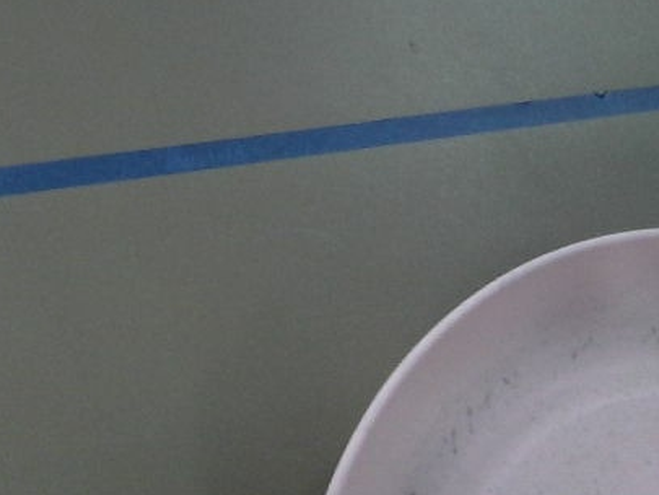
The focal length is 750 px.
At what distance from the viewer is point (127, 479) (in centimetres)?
19.2

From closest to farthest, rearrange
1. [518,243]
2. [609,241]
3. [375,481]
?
[375,481]
[609,241]
[518,243]

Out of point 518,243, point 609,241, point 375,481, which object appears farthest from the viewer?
point 518,243

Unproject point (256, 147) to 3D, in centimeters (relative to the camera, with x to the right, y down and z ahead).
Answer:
(-2.3, -3.1, 23.7)

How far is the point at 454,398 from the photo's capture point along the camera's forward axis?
0.195 m

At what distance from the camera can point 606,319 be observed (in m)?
0.210

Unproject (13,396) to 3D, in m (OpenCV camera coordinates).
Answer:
(-0.083, 0.039, 0.195)

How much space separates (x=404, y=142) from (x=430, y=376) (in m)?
0.086

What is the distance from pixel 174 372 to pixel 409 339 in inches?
2.65

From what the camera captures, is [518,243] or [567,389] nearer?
[567,389]

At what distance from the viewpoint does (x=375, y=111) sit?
24.9 cm

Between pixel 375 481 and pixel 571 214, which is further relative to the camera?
pixel 571 214

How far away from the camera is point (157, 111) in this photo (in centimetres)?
23.6

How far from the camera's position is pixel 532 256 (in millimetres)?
236

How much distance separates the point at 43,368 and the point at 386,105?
0.135 metres

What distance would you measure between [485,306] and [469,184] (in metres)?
0.060

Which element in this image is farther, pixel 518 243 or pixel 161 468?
pixel 518 243

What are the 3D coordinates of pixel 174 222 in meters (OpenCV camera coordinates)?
(-0.046, -0.007, 0.222)

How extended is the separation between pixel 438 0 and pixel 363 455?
169mm

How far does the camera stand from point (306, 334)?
0.215 m

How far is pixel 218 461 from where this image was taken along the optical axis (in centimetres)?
19.7

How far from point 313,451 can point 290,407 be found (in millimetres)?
13

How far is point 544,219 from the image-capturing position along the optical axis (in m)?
0.243
